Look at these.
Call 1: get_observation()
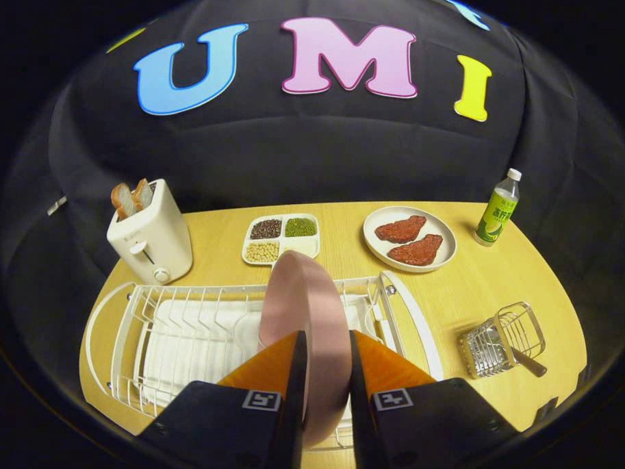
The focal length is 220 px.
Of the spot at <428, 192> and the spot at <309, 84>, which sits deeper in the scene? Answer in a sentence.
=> The spot at <428, 192> is further.
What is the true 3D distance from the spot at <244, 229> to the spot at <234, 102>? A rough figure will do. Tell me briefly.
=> roughly 14 in
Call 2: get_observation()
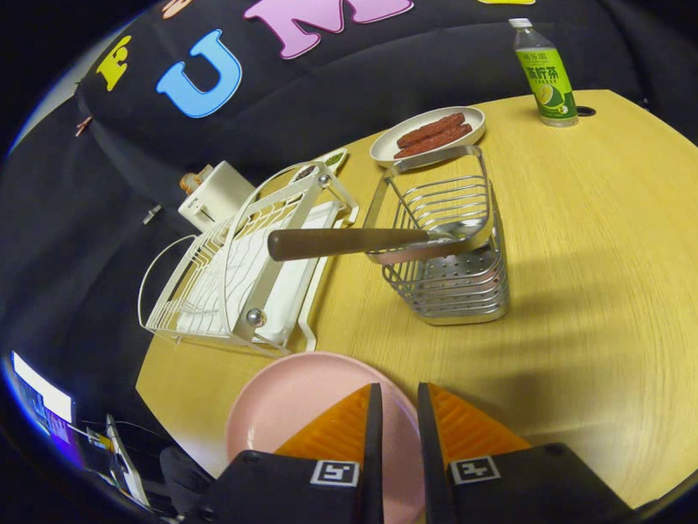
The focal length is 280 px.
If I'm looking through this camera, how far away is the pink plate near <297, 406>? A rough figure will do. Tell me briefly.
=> About 8 in from the camera.
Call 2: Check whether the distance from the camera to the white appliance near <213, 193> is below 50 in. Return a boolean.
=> true
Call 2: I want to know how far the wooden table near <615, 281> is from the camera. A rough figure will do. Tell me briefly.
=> Roughly 5 in from the viewpoint.
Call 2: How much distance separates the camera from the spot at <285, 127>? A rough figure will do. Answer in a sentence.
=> It's roughly 27 in from the lens.
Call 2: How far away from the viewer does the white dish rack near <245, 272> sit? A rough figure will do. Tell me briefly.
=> Roughly 18 in.
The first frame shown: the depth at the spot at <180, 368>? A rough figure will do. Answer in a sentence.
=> Its depth is about 9 in.
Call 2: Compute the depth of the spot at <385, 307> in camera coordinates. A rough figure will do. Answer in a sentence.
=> It's roughly 10 in from the lens.
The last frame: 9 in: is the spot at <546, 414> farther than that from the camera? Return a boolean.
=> false
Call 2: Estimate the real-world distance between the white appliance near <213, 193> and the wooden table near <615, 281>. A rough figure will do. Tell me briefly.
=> ~27 in
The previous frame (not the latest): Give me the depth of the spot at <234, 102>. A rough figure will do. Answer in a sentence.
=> The spot at <234, 102> sits about 16 in away.
